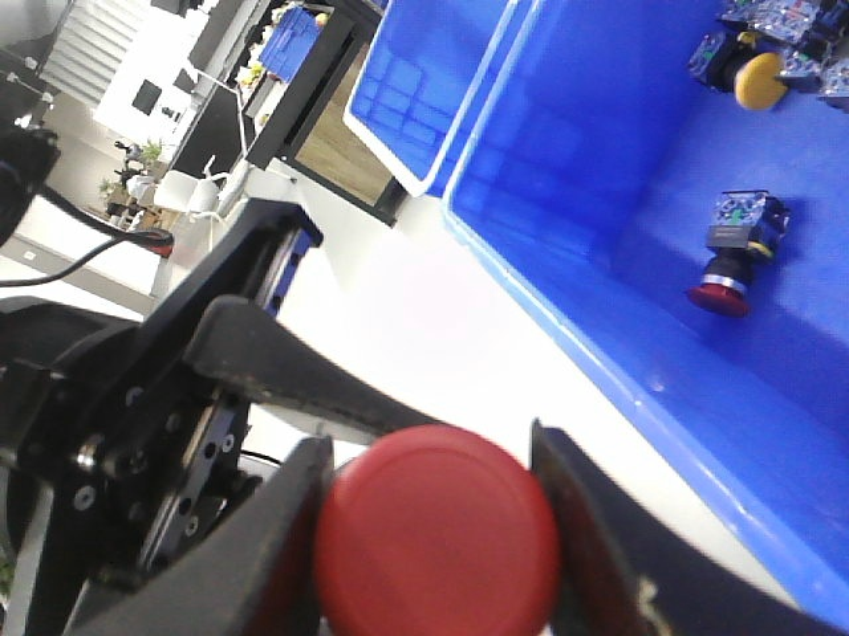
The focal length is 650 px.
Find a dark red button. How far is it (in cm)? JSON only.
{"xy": [438, 537], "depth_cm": 9.7}
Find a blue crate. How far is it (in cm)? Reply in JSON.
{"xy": [600, 158], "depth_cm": 52.3}
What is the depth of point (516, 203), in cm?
52.0
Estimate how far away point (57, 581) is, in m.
0.149
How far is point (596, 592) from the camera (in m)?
0.081
